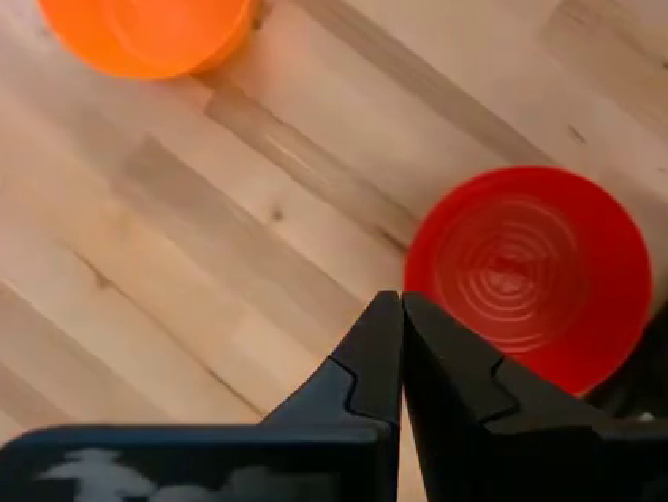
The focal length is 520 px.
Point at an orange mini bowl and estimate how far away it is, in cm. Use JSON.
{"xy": [148, 10], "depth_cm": 30.3}
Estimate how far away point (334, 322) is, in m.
0.314
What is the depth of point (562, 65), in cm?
28.9
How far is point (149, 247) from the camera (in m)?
0.319
